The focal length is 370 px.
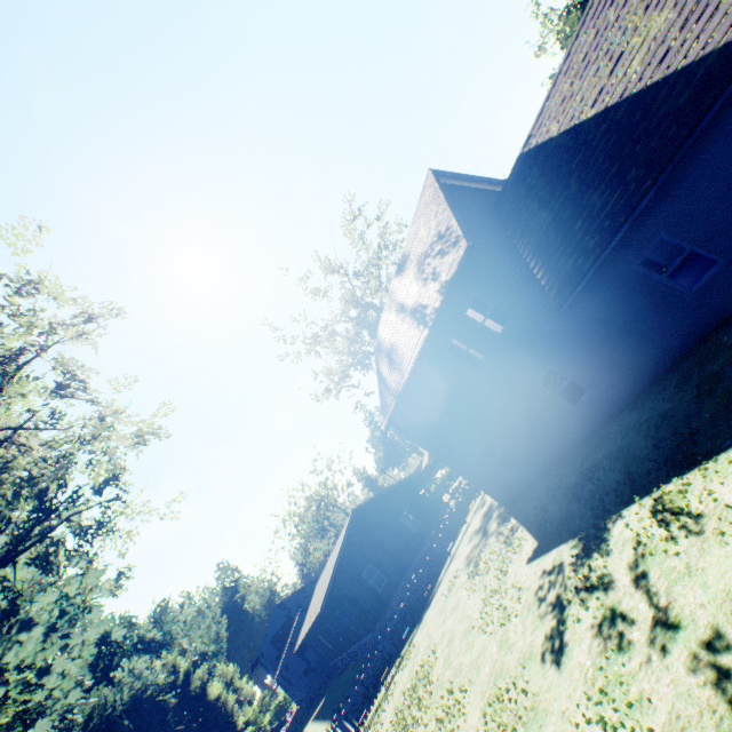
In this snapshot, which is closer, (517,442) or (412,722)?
(412,722)

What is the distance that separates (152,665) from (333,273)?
48298 mm

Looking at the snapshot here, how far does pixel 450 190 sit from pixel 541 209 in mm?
5367

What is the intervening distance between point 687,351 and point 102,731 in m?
56.4

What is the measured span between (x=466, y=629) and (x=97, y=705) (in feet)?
161

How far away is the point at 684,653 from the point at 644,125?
434 inches

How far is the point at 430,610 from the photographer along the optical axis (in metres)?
18.3

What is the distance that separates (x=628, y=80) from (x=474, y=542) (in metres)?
19.0

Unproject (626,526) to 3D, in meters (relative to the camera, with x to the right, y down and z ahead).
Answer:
(5.49, 3.39, 7.72)

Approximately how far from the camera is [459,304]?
13.7 m

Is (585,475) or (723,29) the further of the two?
(585,475)

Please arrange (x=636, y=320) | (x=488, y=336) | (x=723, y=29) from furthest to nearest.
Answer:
(x=488, y=336), (x=636, y=320), (x=723, y=29)

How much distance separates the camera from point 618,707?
5.26 meters

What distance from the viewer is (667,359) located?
10656 millimetres

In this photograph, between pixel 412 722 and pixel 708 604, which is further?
pixel 412 722

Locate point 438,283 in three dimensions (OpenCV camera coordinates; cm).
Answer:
(281, -321, 1418)

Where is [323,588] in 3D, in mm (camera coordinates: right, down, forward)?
(-3250, 16857, 27734)

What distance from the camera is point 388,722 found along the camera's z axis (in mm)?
13734

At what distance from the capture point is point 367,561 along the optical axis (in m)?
25.9

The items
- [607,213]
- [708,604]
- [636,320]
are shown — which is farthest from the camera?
[636,320]

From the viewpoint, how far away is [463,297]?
44.0 ft

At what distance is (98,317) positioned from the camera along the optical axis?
1255 cm

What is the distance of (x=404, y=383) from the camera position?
17109mm
